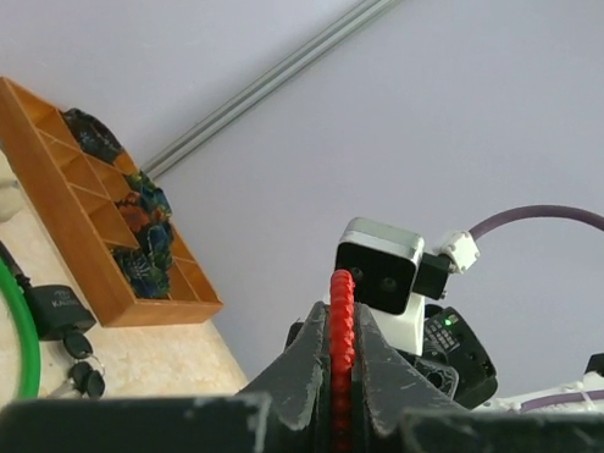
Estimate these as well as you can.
<question>Which of the two, the spot at (506, 64) or the spot at (386, 327), is further from the camera?</question>
<answer>spot at (506, 64)</answer>
<question>Is distance camera to the spot at (308, 347) smaller than 3 inches?</question>
<answer>no</answer>
<question>What is the direct line distance between the spot at (161, 141) and the spot at (508, 384)? I need it in inches. Number only.</question>
<answer>30.1</answer>
